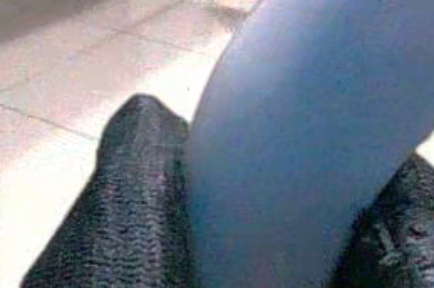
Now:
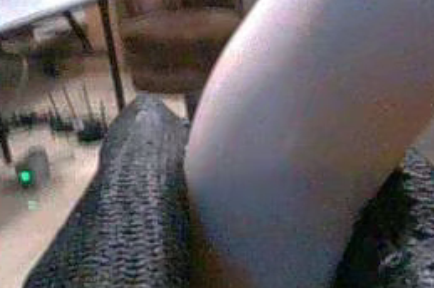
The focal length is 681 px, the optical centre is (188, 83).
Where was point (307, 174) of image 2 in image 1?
moved
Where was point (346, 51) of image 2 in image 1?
moved
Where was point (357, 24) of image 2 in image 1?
moved
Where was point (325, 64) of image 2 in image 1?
moved
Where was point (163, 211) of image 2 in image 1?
on the gripper
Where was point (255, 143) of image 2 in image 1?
moved
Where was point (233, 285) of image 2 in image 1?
moved
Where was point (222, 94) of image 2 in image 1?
moved
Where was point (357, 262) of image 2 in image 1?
on the gripper
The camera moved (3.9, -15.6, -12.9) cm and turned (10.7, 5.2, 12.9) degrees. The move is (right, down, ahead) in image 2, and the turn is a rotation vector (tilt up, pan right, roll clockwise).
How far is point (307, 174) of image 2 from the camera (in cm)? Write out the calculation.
Same point in image 1: it moved, so can't triangulate
Estimated depth ≈ 6.9 cm
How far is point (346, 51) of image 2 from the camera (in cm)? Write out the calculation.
Same point in image 1: it moved, so can't triangulate
Estimated depth ≈ 6.6 cm
